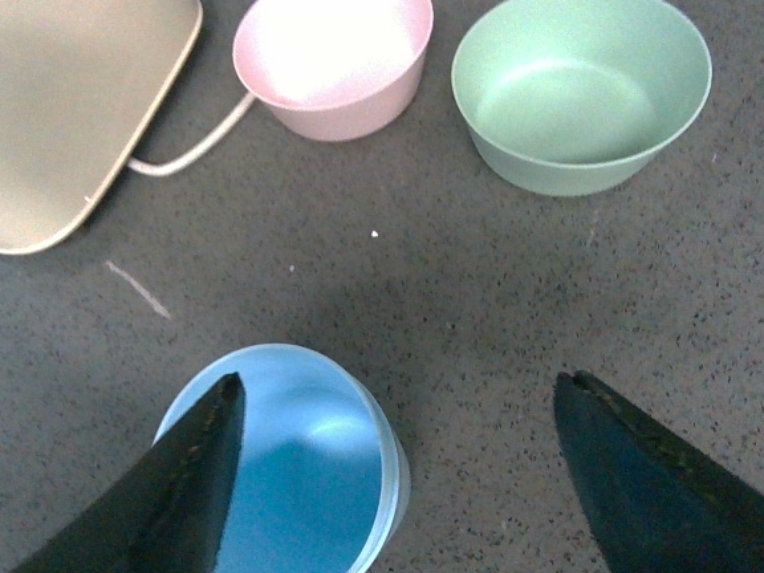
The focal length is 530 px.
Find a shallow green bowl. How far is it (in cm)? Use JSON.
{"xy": [578, 86], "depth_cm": 28.9}
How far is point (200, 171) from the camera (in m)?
0.33
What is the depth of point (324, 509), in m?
0.23
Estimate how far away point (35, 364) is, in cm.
30.1
